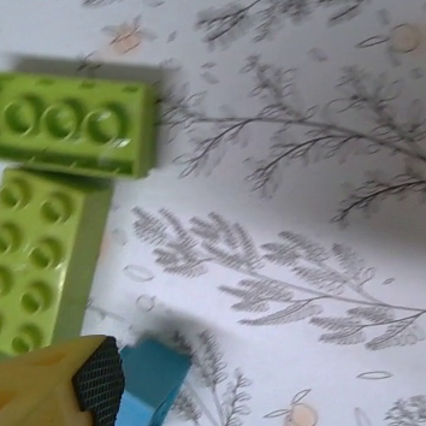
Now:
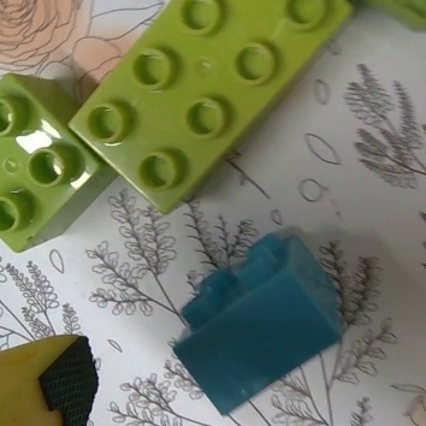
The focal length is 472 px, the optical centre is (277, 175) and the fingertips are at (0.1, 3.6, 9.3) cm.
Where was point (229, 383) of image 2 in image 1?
out of view
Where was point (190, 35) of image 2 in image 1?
[4, 254]
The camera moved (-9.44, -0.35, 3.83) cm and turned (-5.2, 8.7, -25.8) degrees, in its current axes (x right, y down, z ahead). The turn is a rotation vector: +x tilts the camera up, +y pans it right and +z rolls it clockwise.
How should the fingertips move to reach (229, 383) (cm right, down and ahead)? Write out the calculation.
Match in image 1: out of view, so can't triangulate
Estimated depth: about 10.0 cm
Right of the camera = (x - centre x) * depth / focal length = (229 - 277) * 10.0 / 472 = -1.0 cm
Down from the camera = (y - centre y) * depth / focal length = (383 - 175) * 10.0 / 472 = 4.4 cm
Offset = (right, down, depth) - fingertips = (-1.0, 4.4, 10.0) - (0.1, 3.6, 9.3) = (-1.1, 0.8, 0.7) cm
Between the fingers? maybe
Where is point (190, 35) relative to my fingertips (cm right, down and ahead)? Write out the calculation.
Match in image 1: (4, 254)
Lens distortion: small
Corrected for the turn = (4, 254) rotated by (5.2, -8.7, 25.8) degrees = (-98, 61)
Disparity in x = -98 - 190 = -288 px
Pixels from centre = -98 - 277 = -375 px
Depth = (focal length * move right - pixels from centre * move ahead) / disparity = (472 * (-9.44) - (-375) * 3.83) / (-288) = (-4455.68 - (-1436.25)) / (-288) = -3019.43 / (-288) = 10.5 cm
Right of the camera = (x - centre x) * depth / focal length = (190 - 277) * 10.5 / 472 = -1.9 cm
Down from the camera = (y - centre y) * depth / focal length = (35 - 175) * 10.5 / 472 = -3.1 cm
Offset = (right, down, depth) - fingertips = (-1.9, -3.1, 10.5) - (0.1, 3.6, 9.3) = (-2.0, -6.7, 1.2) cm
Between the fingers? no
